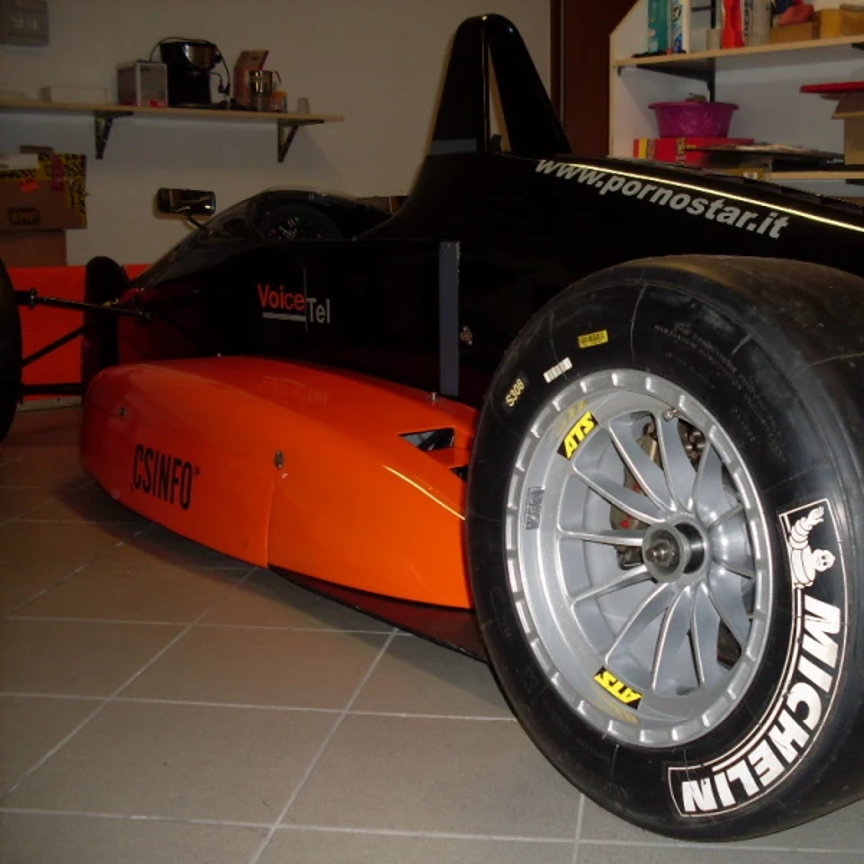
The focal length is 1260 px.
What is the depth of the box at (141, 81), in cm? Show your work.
Edge pixels: (116, 83), (167, 83)
True size ≈ 17.4 cm
Size in the image = 167 − 116 = 51 px
Distance from the camera = focal length × true size / size in the image = 1260 × 17.4 / 51 = 429.9 cm
